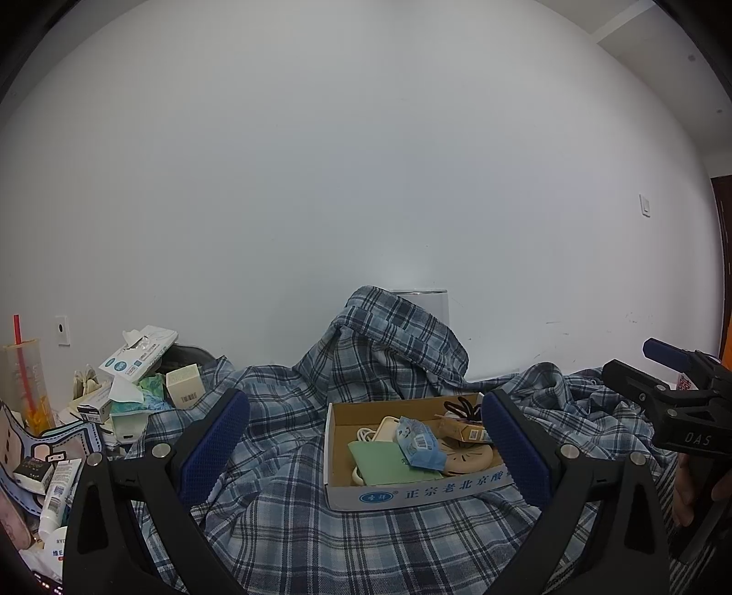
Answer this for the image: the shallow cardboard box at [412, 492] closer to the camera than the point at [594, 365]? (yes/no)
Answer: Yes.
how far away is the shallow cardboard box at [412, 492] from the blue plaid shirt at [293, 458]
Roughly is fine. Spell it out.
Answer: Six inches.
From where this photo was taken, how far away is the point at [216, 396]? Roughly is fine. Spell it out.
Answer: Fifteen inches.
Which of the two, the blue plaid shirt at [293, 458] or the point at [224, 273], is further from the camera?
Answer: The point at [224, 273].
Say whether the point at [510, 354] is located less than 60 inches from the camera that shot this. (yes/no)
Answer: Yes.
